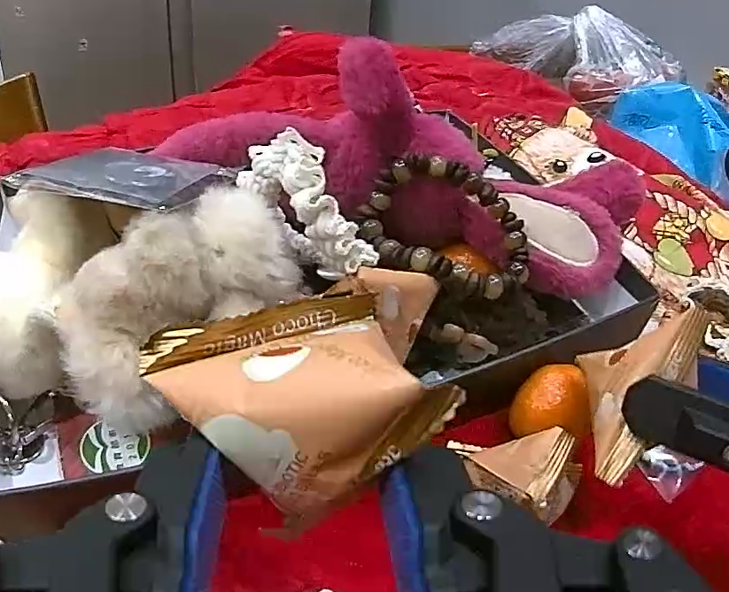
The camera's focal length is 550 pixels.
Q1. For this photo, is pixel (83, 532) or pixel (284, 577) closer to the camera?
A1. Pixel (83, 532)

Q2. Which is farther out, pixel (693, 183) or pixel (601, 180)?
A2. Pixel (693, 183)

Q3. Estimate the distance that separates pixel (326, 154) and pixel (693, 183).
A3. 32 centimetres

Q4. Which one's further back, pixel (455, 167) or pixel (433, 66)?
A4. Pixel (433, 66)

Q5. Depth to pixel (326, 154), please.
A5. 24 centimetres

